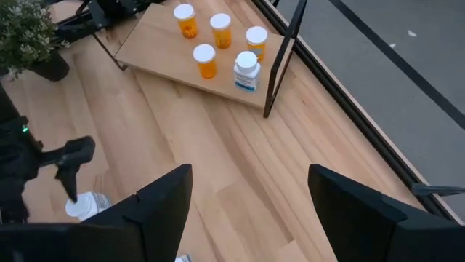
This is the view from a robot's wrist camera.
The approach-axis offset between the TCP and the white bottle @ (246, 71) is 14.6 in.
